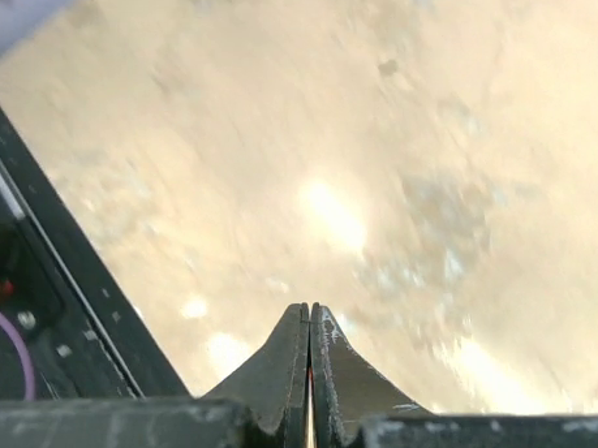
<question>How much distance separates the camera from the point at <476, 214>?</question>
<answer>0.433 meters.</answer>
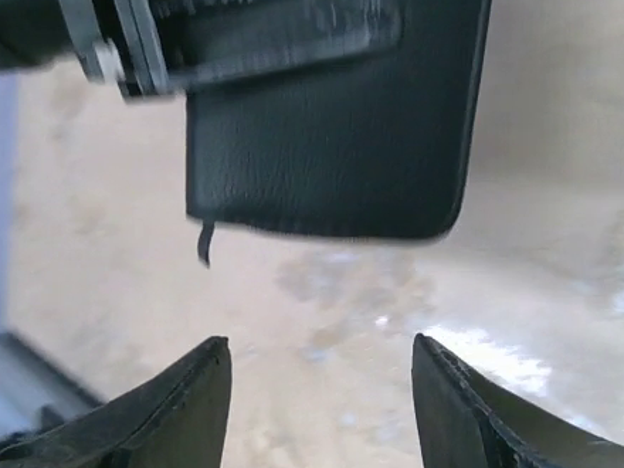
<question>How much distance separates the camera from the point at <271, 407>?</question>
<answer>0.396 meters.</answer>
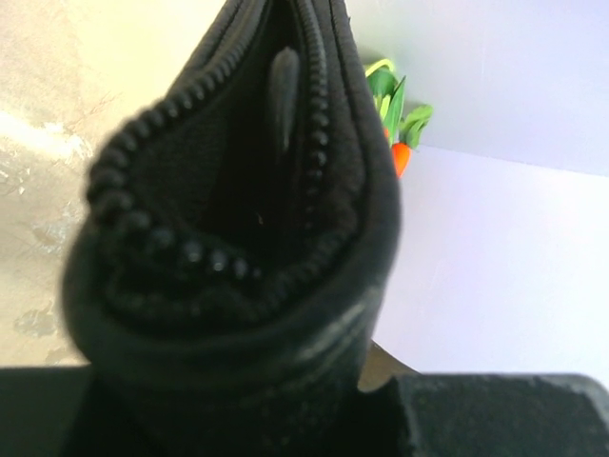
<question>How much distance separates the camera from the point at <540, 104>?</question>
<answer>0.627 meters.</answer>
